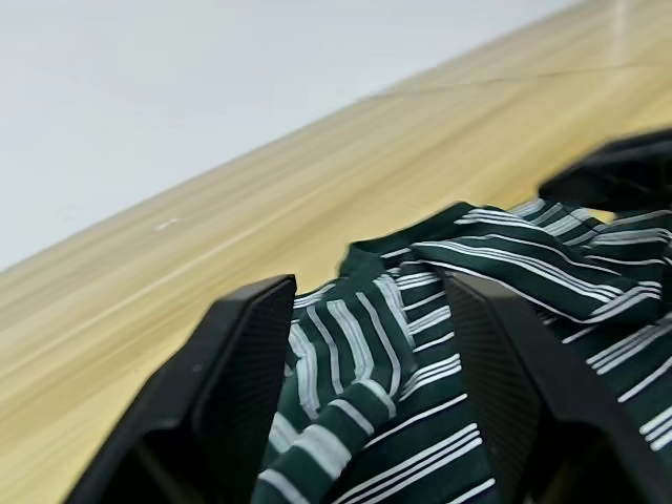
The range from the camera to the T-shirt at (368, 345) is 178 mm.
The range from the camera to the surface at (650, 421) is 123 mm.
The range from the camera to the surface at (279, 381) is 82 mm.
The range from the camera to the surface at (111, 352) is 272 mm.
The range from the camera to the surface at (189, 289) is 316 mm.
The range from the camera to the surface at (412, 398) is 155 mm.
